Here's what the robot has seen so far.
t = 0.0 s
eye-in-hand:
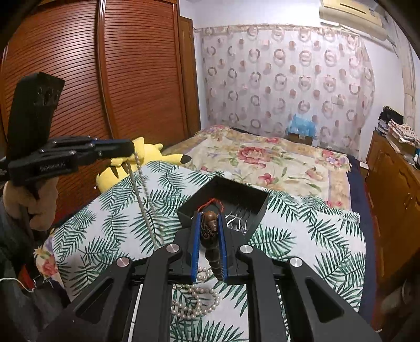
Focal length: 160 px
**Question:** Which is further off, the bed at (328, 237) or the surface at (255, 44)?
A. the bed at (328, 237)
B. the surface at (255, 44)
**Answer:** B

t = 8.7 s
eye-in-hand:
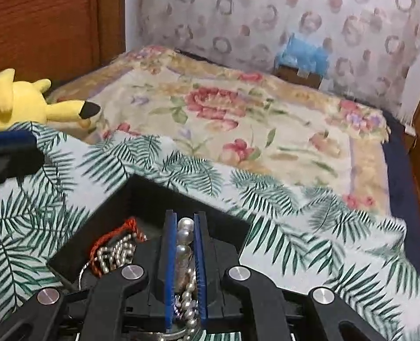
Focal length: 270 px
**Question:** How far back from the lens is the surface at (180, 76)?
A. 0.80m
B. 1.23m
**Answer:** B

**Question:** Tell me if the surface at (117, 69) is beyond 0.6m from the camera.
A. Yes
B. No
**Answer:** A

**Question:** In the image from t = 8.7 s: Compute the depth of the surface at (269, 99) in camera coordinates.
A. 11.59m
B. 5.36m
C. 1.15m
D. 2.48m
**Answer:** C

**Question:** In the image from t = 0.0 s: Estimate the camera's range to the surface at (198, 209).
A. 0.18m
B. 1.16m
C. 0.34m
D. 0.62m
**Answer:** C

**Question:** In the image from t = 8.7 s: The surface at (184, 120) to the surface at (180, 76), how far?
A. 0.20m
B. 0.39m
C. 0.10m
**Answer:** B

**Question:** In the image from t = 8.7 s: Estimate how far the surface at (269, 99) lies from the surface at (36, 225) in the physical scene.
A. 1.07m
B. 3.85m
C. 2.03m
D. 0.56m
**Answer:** A

